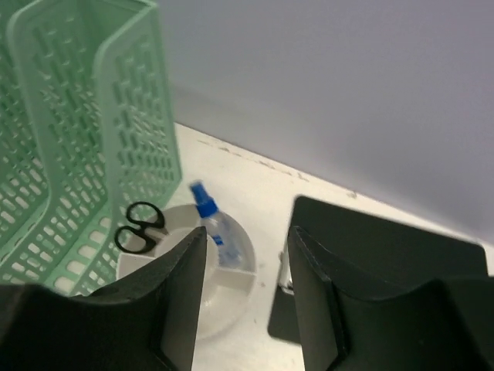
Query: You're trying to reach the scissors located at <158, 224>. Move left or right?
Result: left
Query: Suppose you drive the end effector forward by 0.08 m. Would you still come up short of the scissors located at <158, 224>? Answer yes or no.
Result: yes
